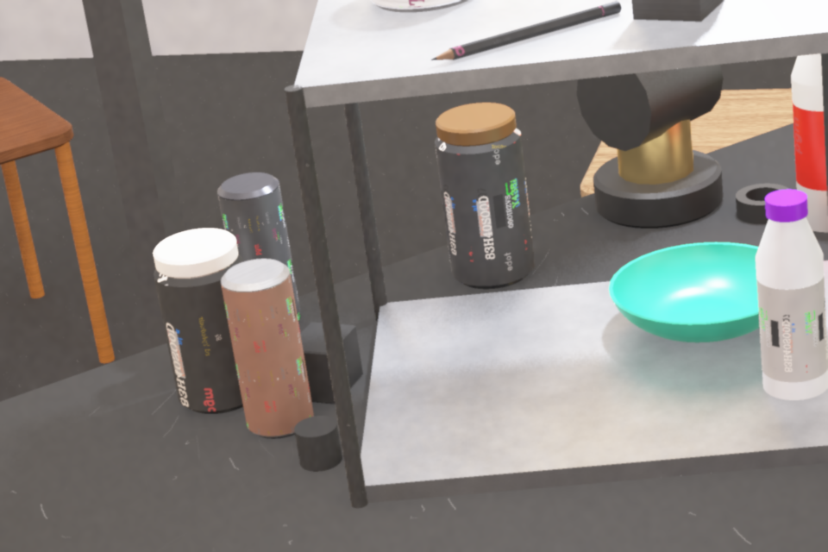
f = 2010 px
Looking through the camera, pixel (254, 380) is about 5ft away.
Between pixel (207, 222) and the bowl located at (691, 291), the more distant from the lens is pixel (207, 222).
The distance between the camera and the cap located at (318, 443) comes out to 5ft.
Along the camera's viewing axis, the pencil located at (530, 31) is 4ft out.
